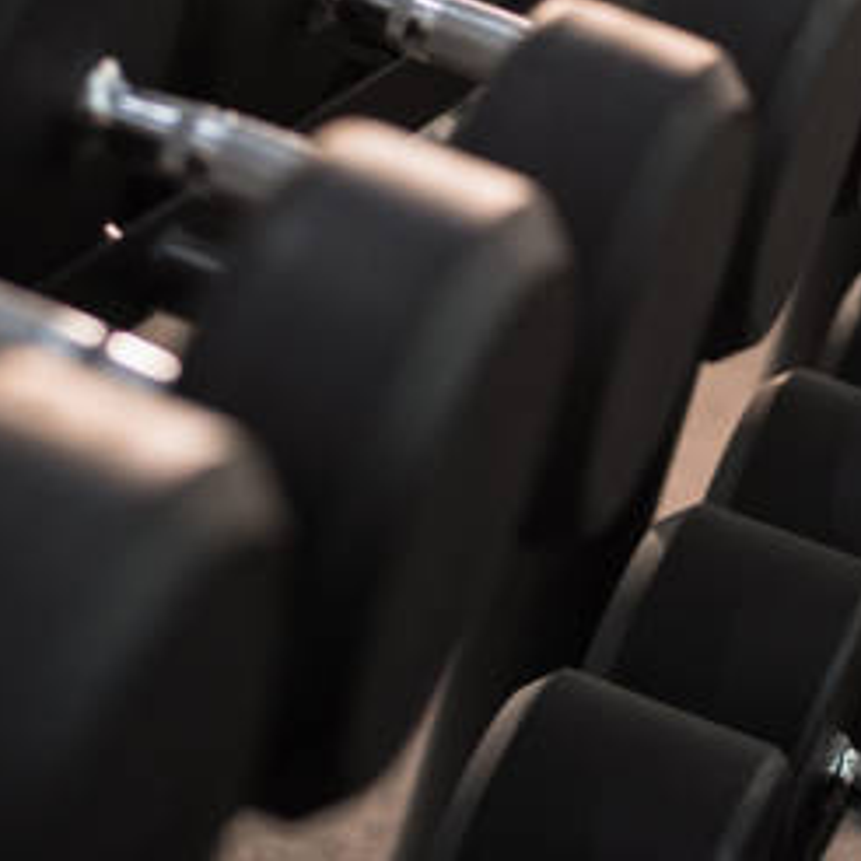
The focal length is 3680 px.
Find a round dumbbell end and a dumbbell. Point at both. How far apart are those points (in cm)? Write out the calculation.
Round dumbbell end: at (386, 418), depth ~ 96.0 cm
Dumbbell: at (106, 22), depth ~ 114.9 cm
Offset in the image plane ~ 15.0 cm
Depth offset = 114.9 - 96.0 = 18.9 cm
Distance = sqrt(offset in the image plane**2 + depth offset**2) = sqrt(15.0**2 + 18.9**2) = 24.1 cm
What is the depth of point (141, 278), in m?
1.224
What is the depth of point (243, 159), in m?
1.133
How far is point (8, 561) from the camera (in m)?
0.871
